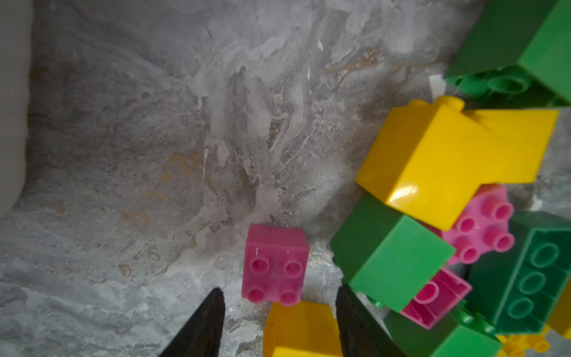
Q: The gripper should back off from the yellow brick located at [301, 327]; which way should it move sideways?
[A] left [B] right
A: A
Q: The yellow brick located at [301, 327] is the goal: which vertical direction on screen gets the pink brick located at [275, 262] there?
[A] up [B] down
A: B
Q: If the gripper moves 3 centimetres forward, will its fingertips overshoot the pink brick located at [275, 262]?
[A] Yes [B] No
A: A
